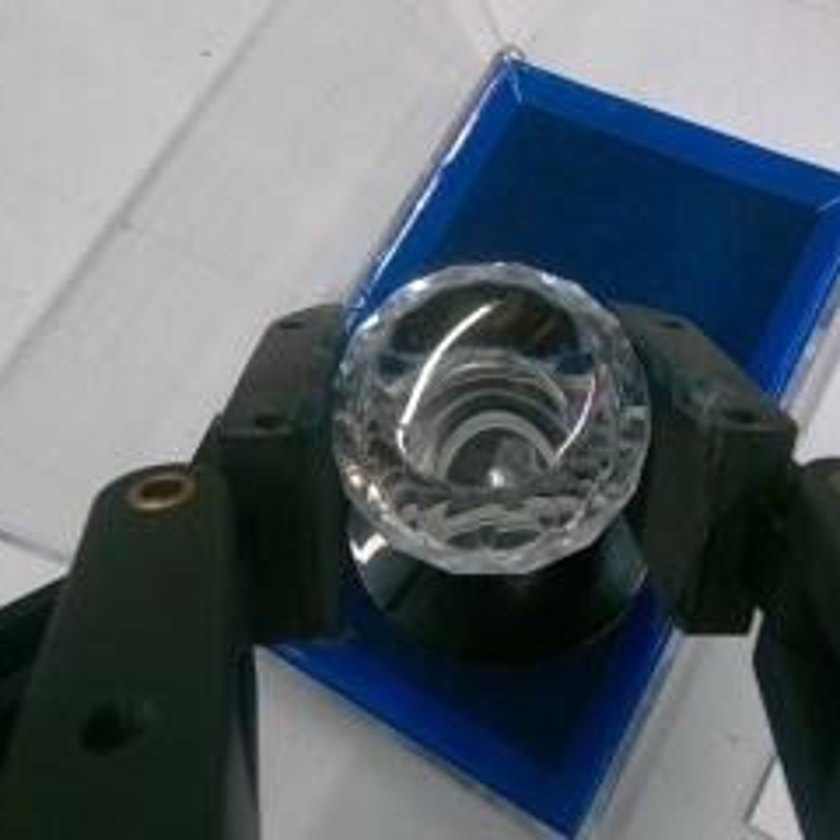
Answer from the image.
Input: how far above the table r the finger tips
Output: 5.1 centimeters
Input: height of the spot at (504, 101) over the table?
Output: 1.6 centimeters
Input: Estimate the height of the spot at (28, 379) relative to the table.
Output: 0.0 centimeters
